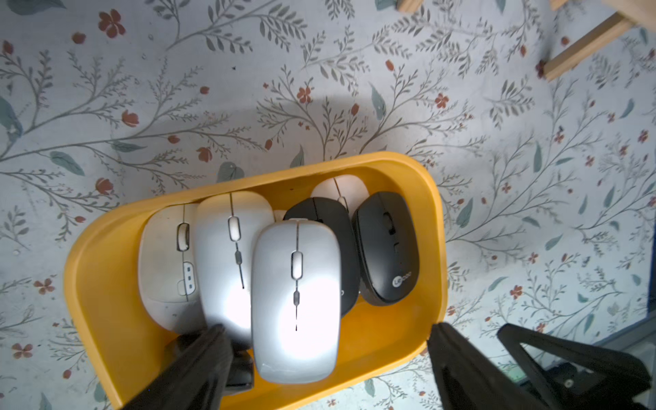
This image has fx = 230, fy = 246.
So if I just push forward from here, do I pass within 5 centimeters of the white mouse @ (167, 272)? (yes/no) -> No.
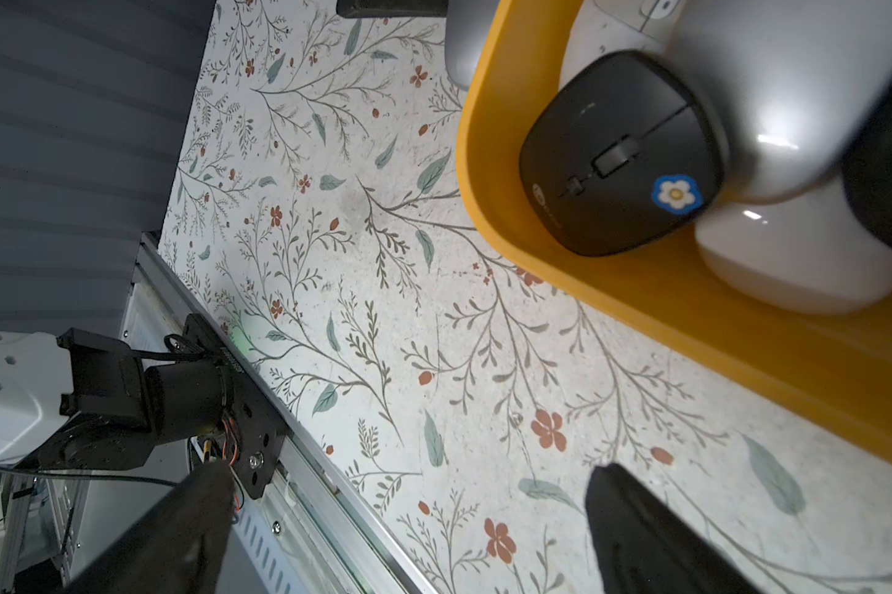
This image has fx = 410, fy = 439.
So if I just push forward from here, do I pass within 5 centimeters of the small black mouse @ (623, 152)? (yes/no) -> No.
